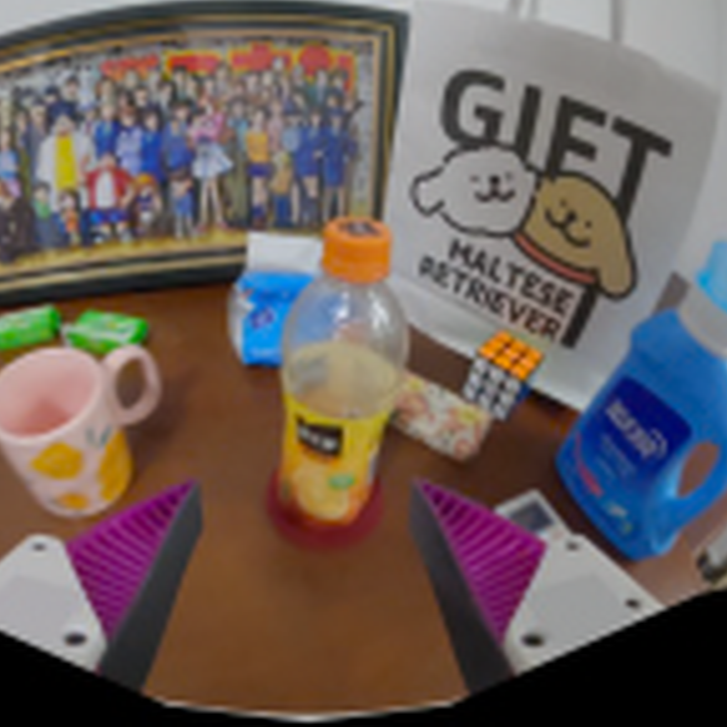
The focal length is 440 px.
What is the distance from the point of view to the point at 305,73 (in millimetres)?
444

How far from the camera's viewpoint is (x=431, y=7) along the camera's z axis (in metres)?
0.313

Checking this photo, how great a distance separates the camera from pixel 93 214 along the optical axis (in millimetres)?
431

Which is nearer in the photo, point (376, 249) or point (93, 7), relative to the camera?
point (376, 249)

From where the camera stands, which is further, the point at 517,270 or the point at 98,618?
the point at 517,270

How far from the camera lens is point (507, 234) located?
1.286 ft

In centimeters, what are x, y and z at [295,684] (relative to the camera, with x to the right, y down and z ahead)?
(-3.3, 19.8, 21.3)

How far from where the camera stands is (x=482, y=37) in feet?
0.998

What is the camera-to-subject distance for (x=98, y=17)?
0.972 feet

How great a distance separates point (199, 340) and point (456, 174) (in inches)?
12.48

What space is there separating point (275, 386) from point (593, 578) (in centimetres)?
35.7

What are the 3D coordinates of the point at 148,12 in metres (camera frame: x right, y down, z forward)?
(-0.222, -0.378, 0.318)

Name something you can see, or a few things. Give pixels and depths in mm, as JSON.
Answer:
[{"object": "pink mug", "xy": [68, 426], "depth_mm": 224}, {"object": "blue detergent bottle", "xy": [673, 416], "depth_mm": 248}, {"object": "white GIFT bag", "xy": [557, 174], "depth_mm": 333}]

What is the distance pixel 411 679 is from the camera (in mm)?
222

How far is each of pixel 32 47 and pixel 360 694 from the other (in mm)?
672

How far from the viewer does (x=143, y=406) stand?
332 millimetres

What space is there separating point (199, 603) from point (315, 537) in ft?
0.313

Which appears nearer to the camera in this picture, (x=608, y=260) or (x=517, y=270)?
(x=608, y=260)
